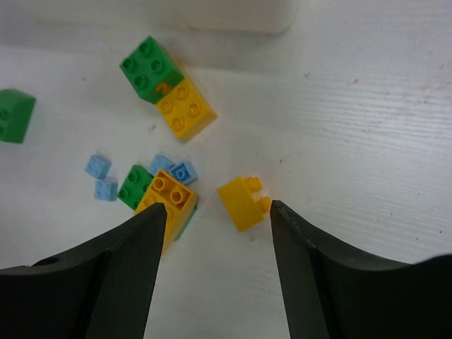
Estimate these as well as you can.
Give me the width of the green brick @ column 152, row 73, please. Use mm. 33 mm
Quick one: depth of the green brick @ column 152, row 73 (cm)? 18.9 cm
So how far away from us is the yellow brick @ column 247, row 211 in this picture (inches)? 7.1 in
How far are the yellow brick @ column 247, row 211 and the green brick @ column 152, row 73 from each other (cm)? 11.2 cm
